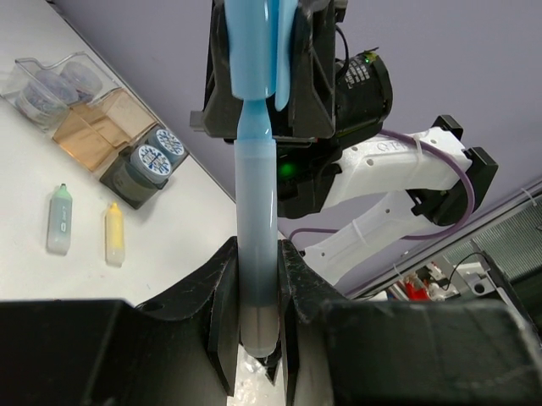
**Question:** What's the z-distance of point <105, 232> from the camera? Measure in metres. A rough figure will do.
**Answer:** 0.45 m.

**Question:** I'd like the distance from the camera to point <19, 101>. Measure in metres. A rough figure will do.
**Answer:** 0.45 m.

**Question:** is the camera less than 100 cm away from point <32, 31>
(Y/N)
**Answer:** Y.

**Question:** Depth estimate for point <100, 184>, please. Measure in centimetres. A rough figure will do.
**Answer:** 50 cm.

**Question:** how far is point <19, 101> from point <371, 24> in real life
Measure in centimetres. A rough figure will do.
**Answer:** 62 cm.

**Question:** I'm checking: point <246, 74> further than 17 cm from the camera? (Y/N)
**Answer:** N.

